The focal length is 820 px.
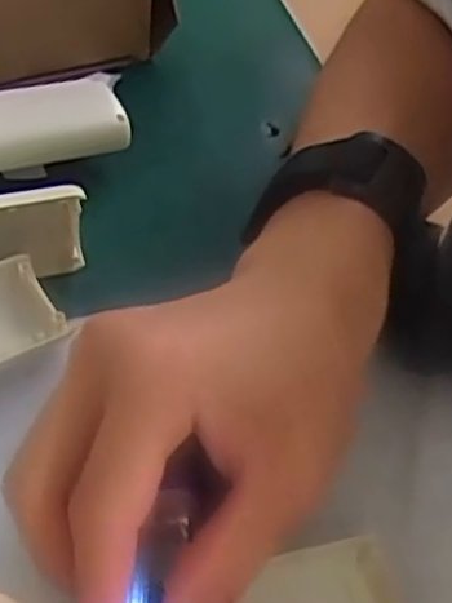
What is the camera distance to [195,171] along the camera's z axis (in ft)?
1.282

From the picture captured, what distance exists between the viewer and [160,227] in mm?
374

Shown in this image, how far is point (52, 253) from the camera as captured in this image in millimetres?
332

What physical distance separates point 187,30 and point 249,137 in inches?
3.19

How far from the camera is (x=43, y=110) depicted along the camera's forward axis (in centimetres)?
36.6

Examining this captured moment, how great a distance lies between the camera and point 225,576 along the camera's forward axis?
208 mm

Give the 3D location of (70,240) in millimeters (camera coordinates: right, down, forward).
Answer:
(-63, -24, 330)

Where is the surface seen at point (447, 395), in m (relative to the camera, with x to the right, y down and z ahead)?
(0.077, 0.034, 0.299)

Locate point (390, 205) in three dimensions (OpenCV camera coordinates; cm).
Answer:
(5.5, -3.2, 29.2)

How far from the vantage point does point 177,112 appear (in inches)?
15.92

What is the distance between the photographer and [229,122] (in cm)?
41.1

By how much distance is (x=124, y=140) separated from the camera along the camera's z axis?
14.94 inches

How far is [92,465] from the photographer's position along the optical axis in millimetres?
195

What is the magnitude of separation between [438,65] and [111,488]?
227mm
